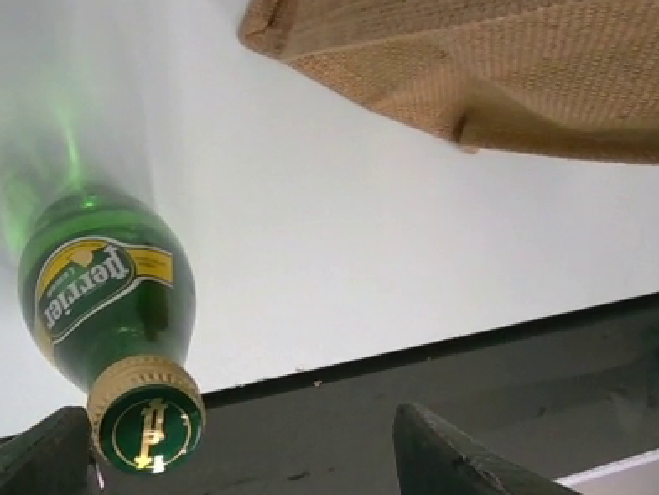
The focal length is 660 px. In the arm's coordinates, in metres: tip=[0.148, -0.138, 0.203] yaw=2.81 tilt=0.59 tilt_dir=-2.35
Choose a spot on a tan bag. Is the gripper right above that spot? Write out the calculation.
Tan bag: pixel (594, 44)
Going straight down, the gripper lands at: (182, 322)
Error right in the picture ≈ 0.127 m
Error up in the picture ≈ 0.082 m
Picture right, in the arm's axes = (cos(yaw), sin(yaw)) = (cos(2.81), sin(2.81)) = (-0.946, 0.326)
Picture up, in the arm's axes = (-sin(yaw), cos(yaw)) = (-0.326, -0.946)
Move = error right × picture right + error up × picture up = 0.127 × (-0.946, 0.326) + 0.082 × (-0.326, -0.946) = (-0.147, -0.036) m
Goal = tip + move = (0.148, -0.138) + (-0.147, -0.036) = (0.001, -0.174) m
Length of the move = √((-0.147)² + (-0.036)²) = 0.151 m
Lined up (within 0.02 m)? 0.151 ≥ 0.02, so no
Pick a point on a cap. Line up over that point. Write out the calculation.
Cap: pixel (146, 406)
Going straight down, the gripper lands at: (182, 322)
Error right in the picture ≈ -0.020 m
Error up in the picture ≈ -0.001 m
Picture right, in the arm's axes = (cos(yaw), sin(yaw)) = (cos(2.81), sin(2.81)) = (-0.946, 0.326)
Picture up, in the arm's axes = (-sin(yaw), cos(yaw)) = (-0.326, -0.946)
Move = error right × picture right + error up × picture up = -0.020 × (-0.946, 0.326) + (-0.001) × (-0.326, -0.946) = (0.019, -0.006) m
Goal = tip + move = (0.148, -0.138) + (0.019, -0.006) = (0.167, -0.144) m
Length of the move = √(0.019² + (-0.006)²) = 0.01992 m
Lined up before moving (within 0.02 m)? 0.01992 < 0.02, so yes
